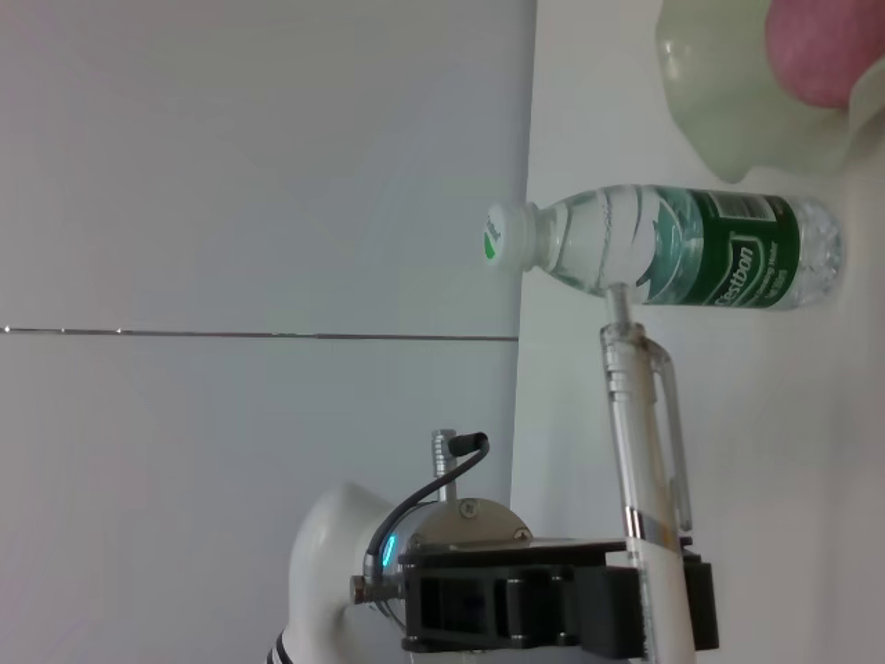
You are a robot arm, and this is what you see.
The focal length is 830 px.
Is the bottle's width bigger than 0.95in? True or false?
true
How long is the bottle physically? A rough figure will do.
7in
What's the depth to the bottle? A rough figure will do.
16in
